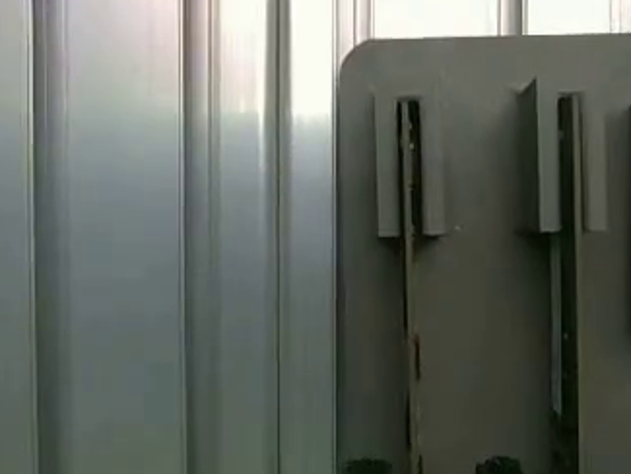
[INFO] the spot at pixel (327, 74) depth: 7.9in
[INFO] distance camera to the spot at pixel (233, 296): 8.0in
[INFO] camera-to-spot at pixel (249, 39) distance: 8.0in
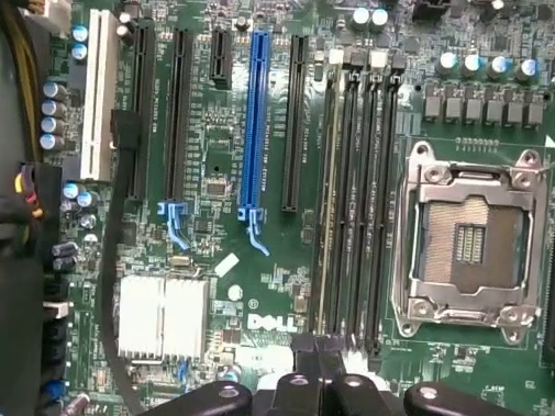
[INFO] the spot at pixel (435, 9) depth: 8.5in
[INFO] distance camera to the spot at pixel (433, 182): 8.7in
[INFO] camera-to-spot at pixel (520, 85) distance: 8.8in
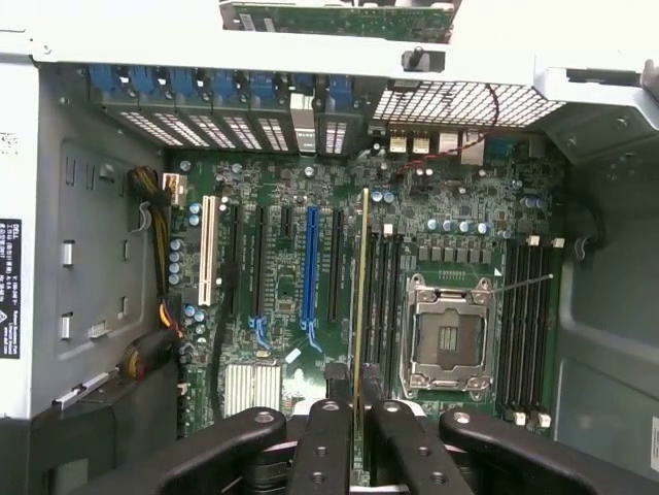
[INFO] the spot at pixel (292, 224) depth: 13.1in
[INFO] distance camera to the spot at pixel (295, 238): 13.1in
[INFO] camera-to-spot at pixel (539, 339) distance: 13.2in
